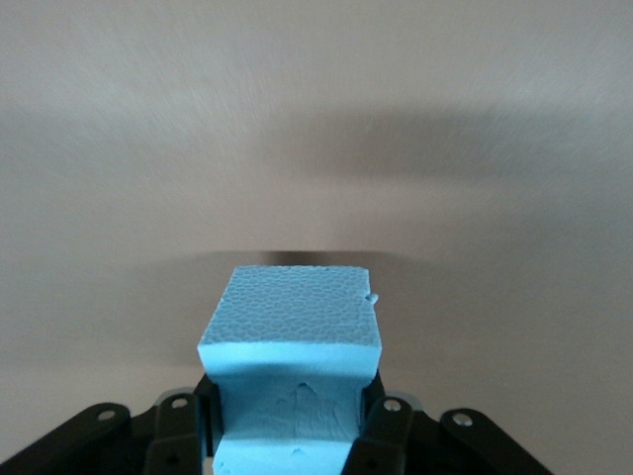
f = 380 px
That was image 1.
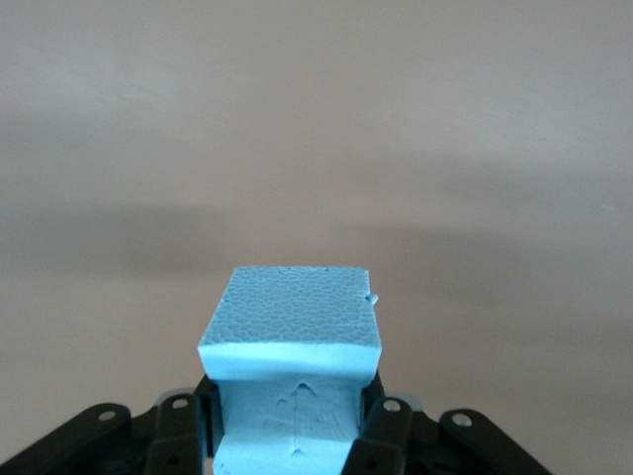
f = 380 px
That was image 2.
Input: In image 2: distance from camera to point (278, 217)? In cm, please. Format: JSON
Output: {"value_cm": 37.4}
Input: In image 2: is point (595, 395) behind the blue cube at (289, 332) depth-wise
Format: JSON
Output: {"value": true}
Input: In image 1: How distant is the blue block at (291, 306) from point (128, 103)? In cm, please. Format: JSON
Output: {"value_cm": 12.0}
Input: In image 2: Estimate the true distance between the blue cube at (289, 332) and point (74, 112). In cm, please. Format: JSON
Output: {"value_cm": 32.6}
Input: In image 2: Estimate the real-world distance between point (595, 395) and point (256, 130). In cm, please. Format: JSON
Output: {"value_cm": 48.2}
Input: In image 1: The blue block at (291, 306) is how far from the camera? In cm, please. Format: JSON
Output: {"value_cm": 15.3}
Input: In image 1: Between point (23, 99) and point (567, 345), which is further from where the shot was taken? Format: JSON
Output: {"value": "point (567, 345)"}
